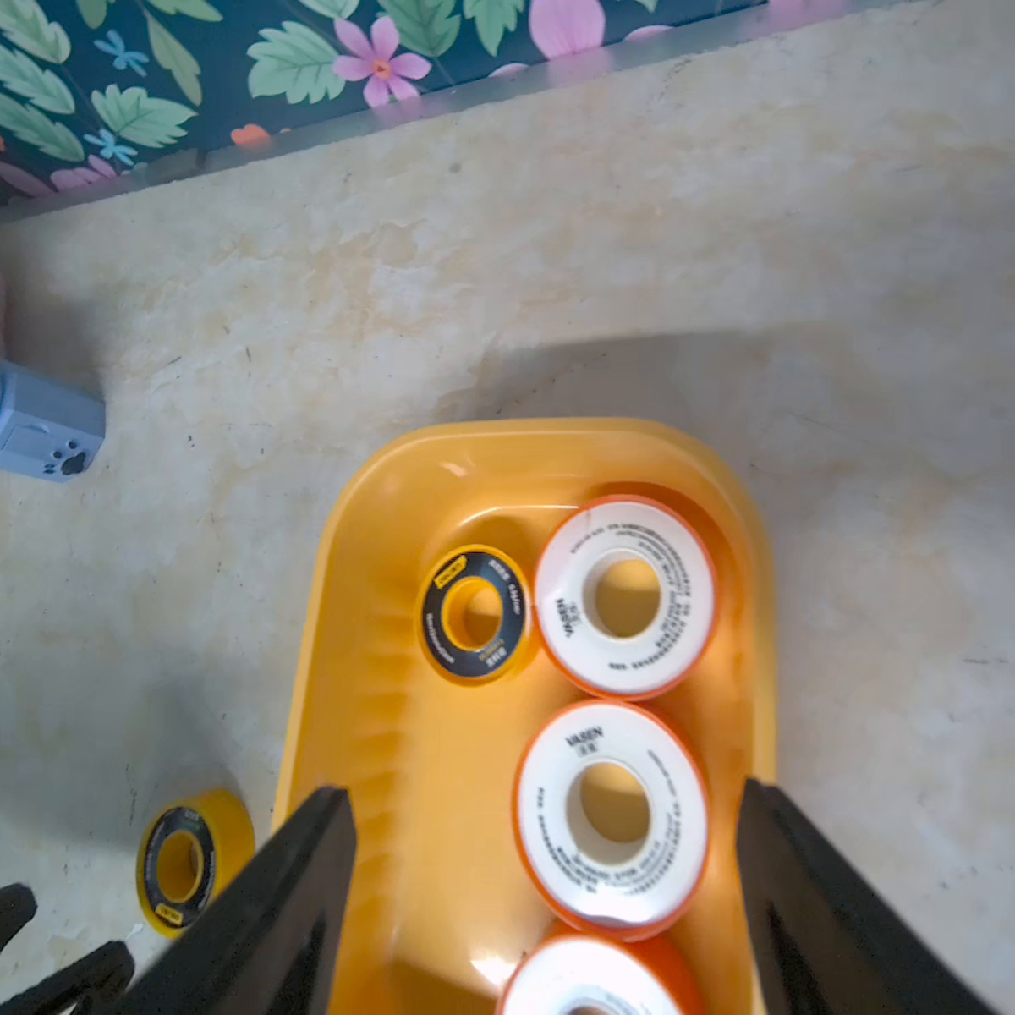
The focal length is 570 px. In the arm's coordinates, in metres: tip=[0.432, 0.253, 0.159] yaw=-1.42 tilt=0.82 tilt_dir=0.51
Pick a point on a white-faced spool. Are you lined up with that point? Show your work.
White-faced spool: at (611, 815)
Where the gripper would land if it went straight down: (641, 746)
Error right in the image ≈ -0.016 m
Error up in the image ≈ -0.026 m
Image right, in the arm's axes = (cos(yaw), sin(yaw)) = (cos(-1.42), sin(-1.42)) = (0.150, -0.989)
Image up, in the arm's axes = (-sin(yaw), cos(yaw)) = (0.989, 0.150)
Move = error right × image right + error up × image up = -0.016 × (0.150, -0.989) + (-0.026) × (0.989, 0.150) = (-0.028, 0.012) m
Target = tip + move = (0.432, 0.253) + (-0.028, 0.012) = (0.404, 0.265) m
Distance to move = √((-0.028)² + 0.012²) = 0.030 m
Lined up (within 0.02 m)? 0.030 ≥ 0.02, so no
